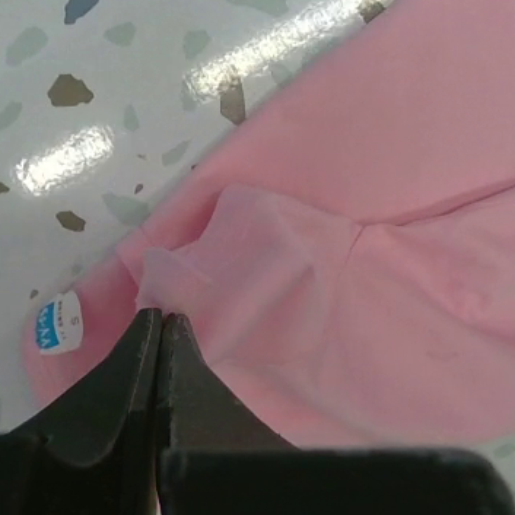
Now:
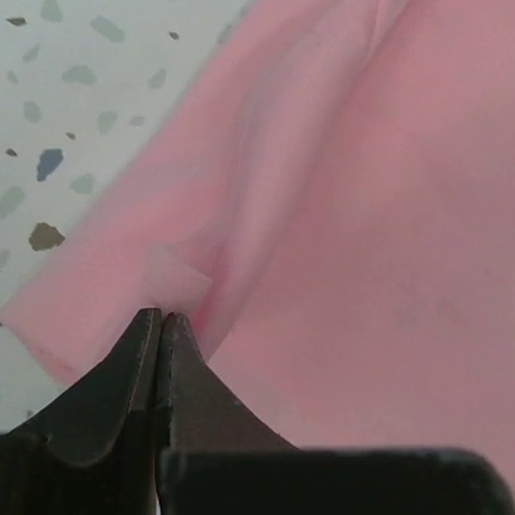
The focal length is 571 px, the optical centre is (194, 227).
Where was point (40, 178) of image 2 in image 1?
[67, 21]
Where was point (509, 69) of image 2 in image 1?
out of view
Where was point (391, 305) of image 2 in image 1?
[445, 192]
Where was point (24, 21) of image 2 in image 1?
out of view
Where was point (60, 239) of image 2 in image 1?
[88, 97]
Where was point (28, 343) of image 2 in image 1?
[43, 212]
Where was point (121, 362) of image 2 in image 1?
on the gripper
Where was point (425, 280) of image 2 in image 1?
[478, 170]
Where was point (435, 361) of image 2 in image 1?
[476, 247]
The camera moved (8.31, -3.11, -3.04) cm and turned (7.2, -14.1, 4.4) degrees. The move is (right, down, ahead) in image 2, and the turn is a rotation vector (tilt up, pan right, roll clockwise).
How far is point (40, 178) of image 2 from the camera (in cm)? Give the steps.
Match in image 1: (67, 21)
Lens distortion: small
With the camera's turn undone = (67, 21) rotated by (-7.2, 14.1, -4.4) degrees = (200, 108)
Shift in x = 200 - 40 = 160 px
Pixels from centre = 200 - 194 = 6 px
Depth = (focal length * move right - pixels from centre * move ahead) / shift = (571 * 8.31 - 6 * (-3.04)) / 160 = (4745.01 - (-18.24)) / 160 = 4763.25 / 160 = 29.8 cm
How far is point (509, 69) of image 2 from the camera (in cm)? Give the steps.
Match in image 1: out of view, so can't triangulate
Depth by eye ≈ 24.3 cm
